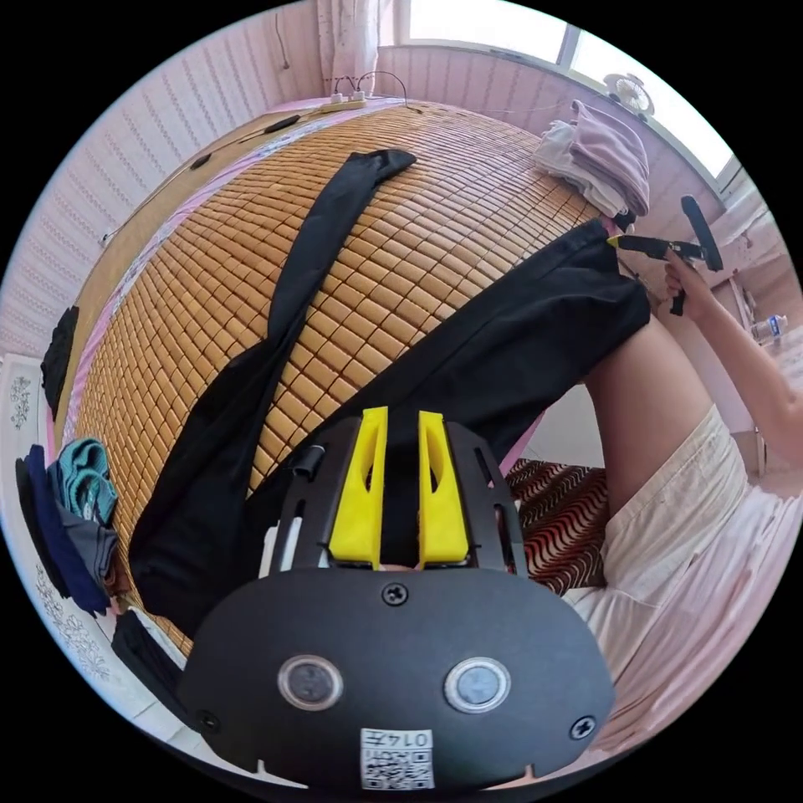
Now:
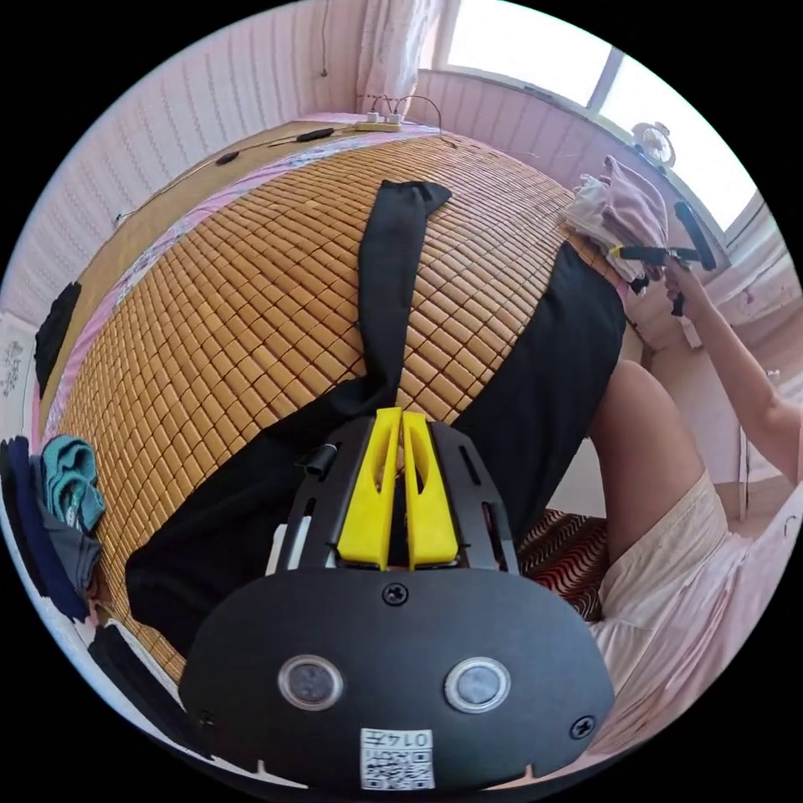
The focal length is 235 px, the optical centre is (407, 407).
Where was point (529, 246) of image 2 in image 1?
[493, 189]
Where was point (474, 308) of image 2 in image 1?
[430, 250]
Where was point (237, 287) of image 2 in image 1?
[212, 272]
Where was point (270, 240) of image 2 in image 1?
[239, 226]
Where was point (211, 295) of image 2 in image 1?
[191, 285]
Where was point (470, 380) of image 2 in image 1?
[425, 317]
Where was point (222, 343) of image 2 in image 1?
[201, 322]
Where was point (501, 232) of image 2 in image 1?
[463, 180]
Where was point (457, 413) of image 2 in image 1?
[412, 350]
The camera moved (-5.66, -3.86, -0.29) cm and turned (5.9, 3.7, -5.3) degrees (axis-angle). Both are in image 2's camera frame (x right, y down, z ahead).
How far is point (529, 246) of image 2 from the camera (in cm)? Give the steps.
Match in image 1: (493, 189)
Lens distortion: too large to triangulate
Depth by eye ≈ 32.8 cm
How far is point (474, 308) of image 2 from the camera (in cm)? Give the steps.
Match in image 1: (430, 250)
Lens distortion: too large to triangulate
Depth by eye ≈ 27.4 cm
